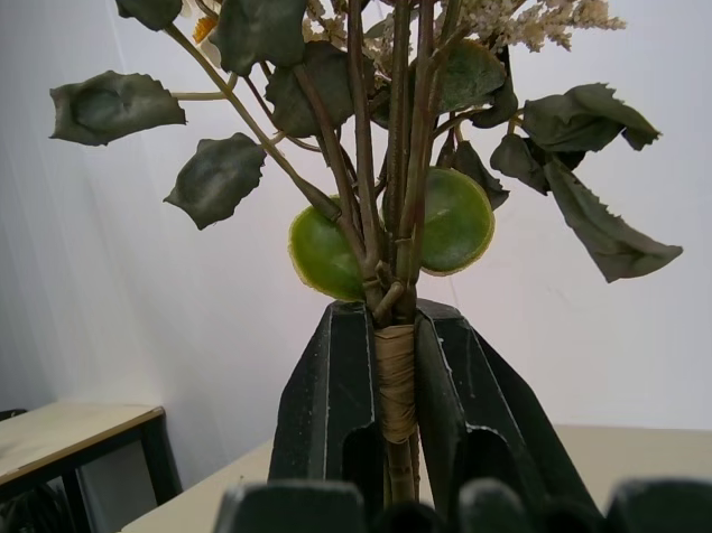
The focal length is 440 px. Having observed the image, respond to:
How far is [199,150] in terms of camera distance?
10.0cm

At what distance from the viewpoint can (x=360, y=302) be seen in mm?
92

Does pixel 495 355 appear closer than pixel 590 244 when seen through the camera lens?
Yes

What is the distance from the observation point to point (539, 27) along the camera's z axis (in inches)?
3.99

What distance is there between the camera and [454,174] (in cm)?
10.1

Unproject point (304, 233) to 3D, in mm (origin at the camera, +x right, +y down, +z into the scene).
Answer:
(-11, -7, 98)

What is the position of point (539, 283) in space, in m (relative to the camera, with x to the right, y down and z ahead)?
(0.233, 0.022, 0.563)

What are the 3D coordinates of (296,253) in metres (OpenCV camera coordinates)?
(-0.013, -0.003, 0.099)

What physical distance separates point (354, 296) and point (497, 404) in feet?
0.136

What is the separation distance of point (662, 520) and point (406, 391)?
0.047 meters

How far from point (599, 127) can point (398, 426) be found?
0.088 metres

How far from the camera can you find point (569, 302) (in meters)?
0.548

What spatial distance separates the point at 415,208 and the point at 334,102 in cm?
2.7

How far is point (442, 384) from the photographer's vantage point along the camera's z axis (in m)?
0.068

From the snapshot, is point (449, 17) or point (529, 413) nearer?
point (529, 413)

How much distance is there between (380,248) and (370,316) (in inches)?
0.58

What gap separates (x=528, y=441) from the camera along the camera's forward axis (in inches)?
2.40

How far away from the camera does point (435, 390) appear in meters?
0.071

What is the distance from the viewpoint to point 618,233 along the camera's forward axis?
98mm

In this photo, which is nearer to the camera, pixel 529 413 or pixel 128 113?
pixel 529 413

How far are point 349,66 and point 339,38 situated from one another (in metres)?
0.015
